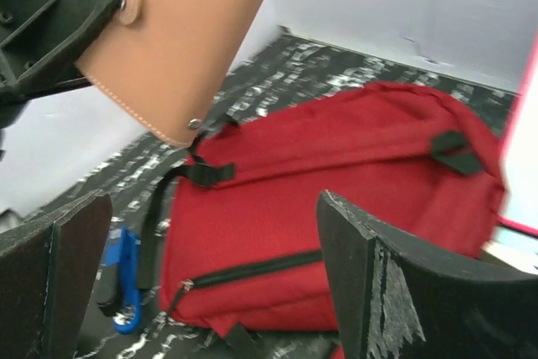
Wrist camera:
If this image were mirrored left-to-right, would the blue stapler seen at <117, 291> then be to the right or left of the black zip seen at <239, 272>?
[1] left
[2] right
2
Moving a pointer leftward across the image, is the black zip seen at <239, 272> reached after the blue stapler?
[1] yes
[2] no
2
